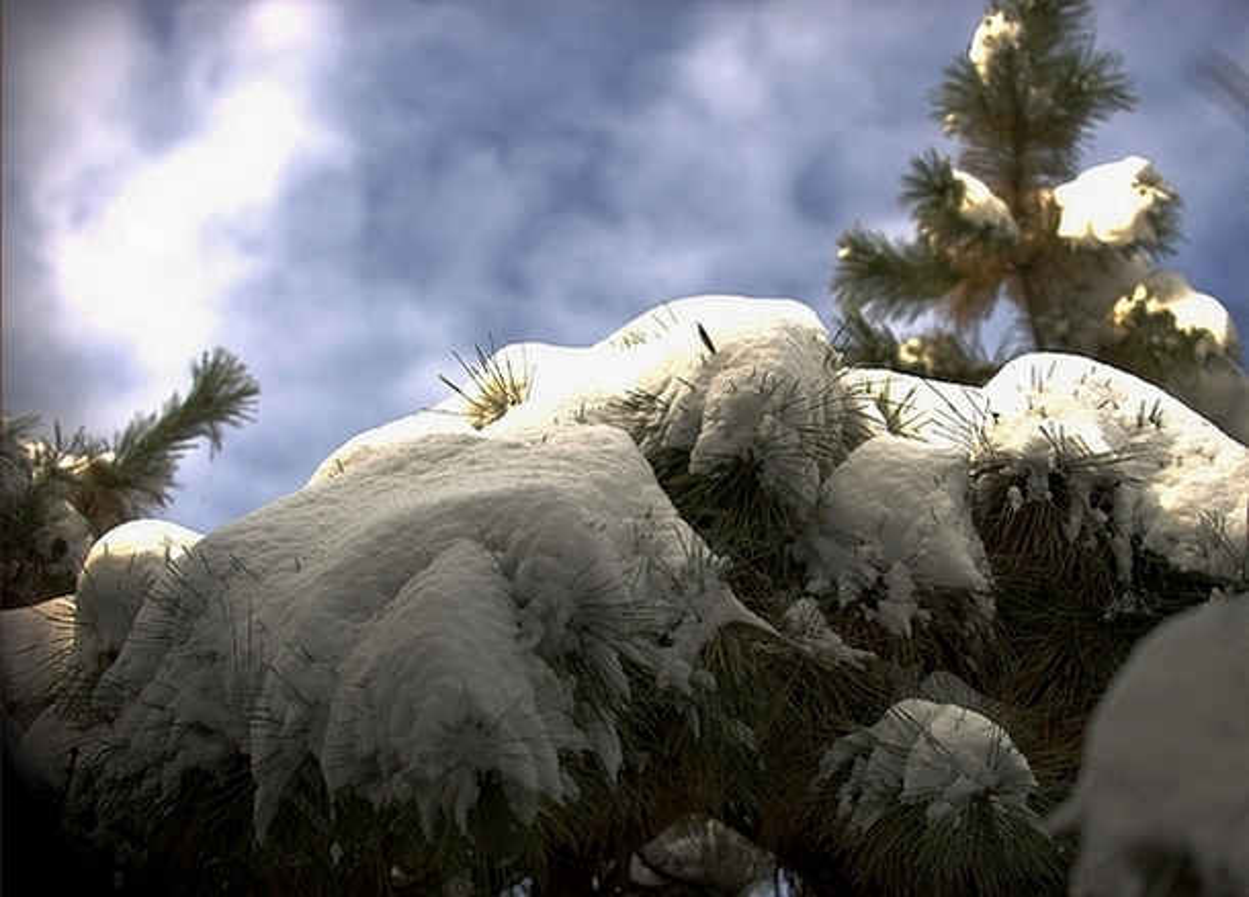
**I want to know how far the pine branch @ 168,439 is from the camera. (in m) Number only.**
2.24

